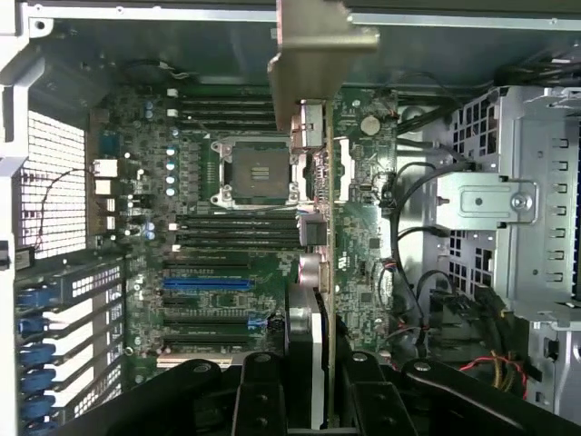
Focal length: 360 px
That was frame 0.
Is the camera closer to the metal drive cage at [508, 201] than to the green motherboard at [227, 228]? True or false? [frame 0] True.
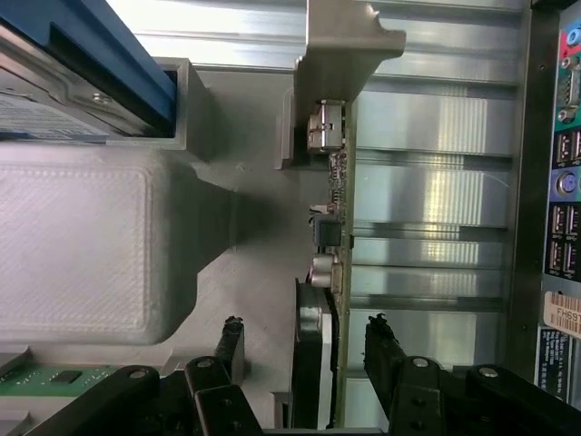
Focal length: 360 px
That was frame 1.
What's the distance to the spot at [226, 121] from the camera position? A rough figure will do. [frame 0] ~368mm.
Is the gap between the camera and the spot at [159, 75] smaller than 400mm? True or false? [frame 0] True.
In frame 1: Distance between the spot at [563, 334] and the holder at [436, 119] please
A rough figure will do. ~131mm.
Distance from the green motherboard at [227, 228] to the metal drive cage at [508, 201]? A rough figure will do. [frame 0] ~260mm.
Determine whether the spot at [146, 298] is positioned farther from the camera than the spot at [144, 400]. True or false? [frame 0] True.
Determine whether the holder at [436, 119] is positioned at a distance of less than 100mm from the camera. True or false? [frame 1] False.
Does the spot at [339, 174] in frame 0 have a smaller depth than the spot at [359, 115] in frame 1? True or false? False.
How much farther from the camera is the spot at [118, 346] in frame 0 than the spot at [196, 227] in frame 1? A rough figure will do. 300mm.
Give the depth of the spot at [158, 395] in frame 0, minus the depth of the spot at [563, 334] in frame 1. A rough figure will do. -98mm.
